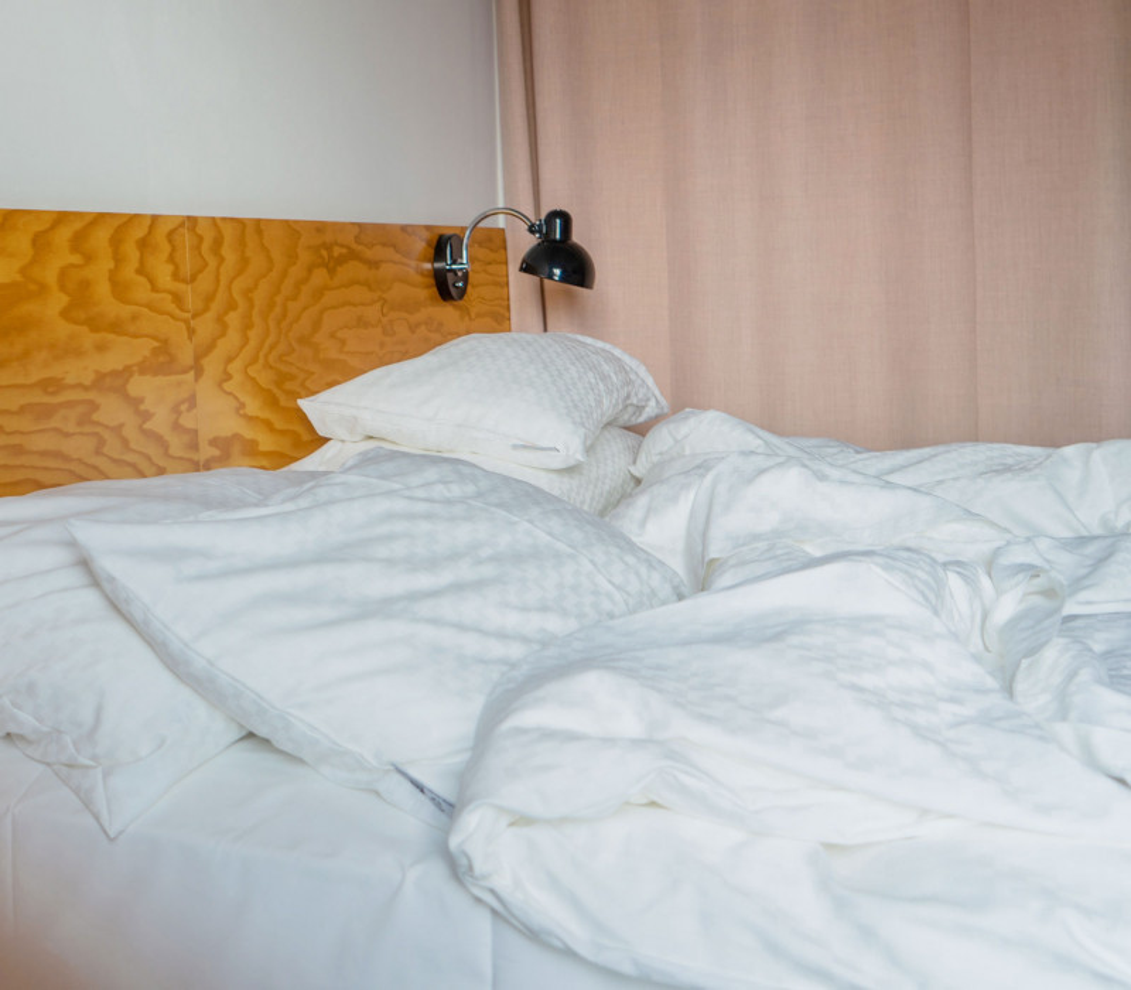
real distance the lamp bracket at pixel (458,253) to the white pillow at pixel (373,607): 1.17 m
the reading lamp at pixel (533,262) ↔ the black lamp shade at pixel (559,255) distance: 0.05 m
lens-to-black lamp shade at pixel (559,255) distance: 2.72 m
the white pillow at pixel (373,607) range from camera: 1.72 m
camera range to the point at (1028,126): 2.80 m
